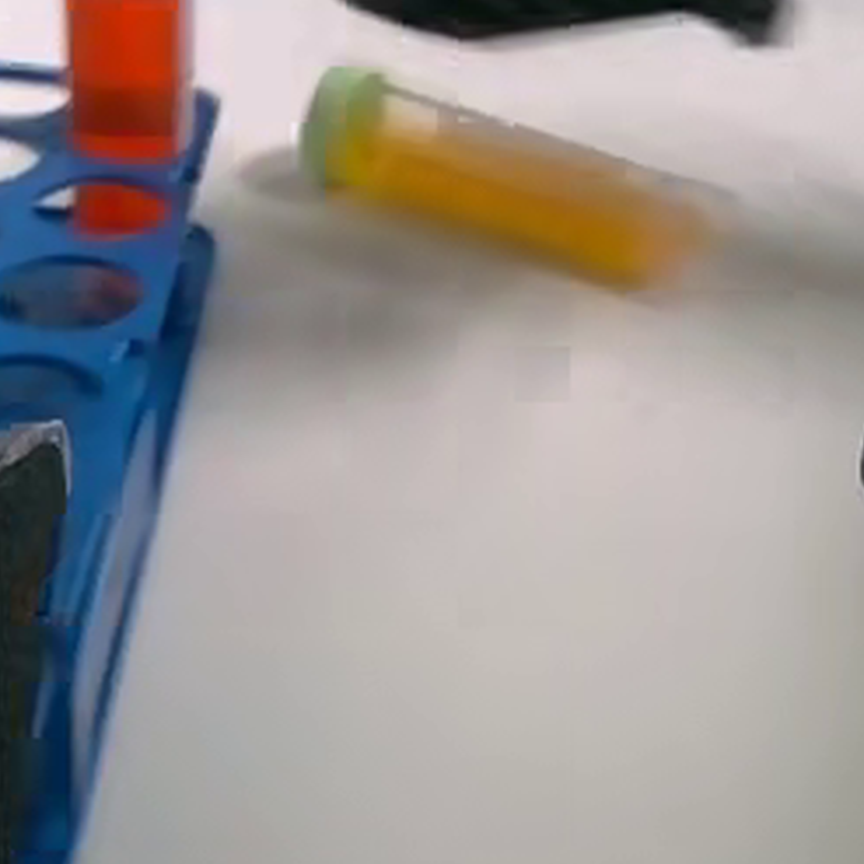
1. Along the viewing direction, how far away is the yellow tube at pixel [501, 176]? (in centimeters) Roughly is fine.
37
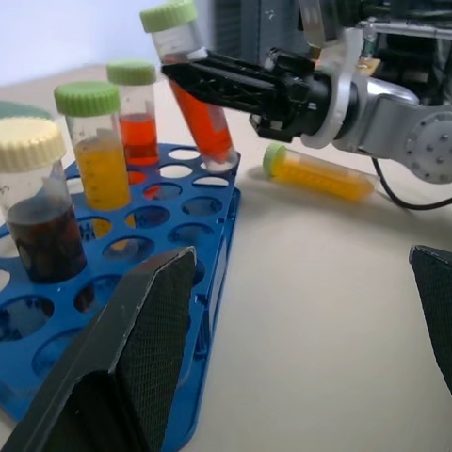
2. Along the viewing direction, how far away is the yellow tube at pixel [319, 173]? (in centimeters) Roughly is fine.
37
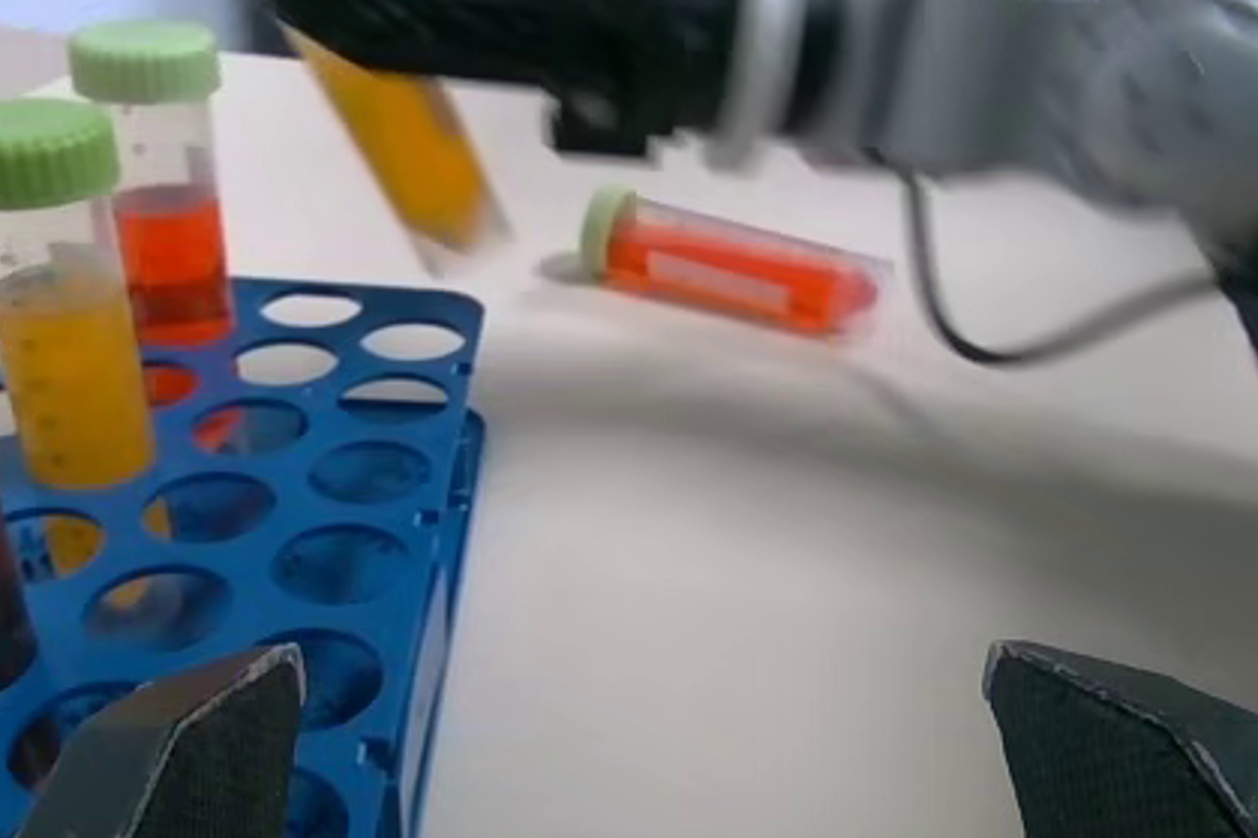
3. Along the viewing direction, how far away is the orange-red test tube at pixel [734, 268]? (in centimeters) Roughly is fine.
43
